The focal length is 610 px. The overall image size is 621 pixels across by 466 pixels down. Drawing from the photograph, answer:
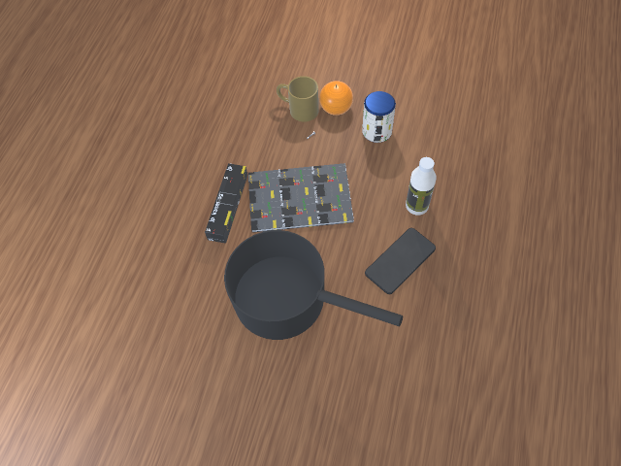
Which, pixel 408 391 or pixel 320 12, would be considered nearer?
pixel 408 391

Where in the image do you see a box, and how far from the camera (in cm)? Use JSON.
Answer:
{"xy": [226, 203], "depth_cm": 139.0}

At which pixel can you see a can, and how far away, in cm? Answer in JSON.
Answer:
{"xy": [378, 116], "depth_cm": 141.6}

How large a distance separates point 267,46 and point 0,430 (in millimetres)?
1121

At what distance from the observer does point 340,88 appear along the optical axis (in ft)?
4.897

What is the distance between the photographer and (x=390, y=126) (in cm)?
146.7

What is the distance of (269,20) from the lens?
5.648 feet

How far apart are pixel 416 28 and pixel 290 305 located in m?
0.884

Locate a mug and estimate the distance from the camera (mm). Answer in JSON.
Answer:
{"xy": [302, 106], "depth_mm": 1493}

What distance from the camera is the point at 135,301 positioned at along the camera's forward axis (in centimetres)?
132.3

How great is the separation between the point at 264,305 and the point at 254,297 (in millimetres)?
28

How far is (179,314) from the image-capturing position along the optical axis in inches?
51.41

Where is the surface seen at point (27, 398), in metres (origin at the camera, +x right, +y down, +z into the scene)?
(-0.563, 0.329, 1.230)

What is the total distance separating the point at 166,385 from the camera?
48.52 inches

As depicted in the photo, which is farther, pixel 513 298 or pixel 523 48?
pixel 523 48

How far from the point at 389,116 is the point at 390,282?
15.47 inches

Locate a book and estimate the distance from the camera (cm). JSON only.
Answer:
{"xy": [299, 197], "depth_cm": 142.5}

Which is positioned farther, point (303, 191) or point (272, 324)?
point (303, 191)

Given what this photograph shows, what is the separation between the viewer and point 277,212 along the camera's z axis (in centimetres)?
140.8

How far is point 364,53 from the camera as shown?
5.413 ft

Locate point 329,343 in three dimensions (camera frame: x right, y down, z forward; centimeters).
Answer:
(3.9, 22.8, 126.3)
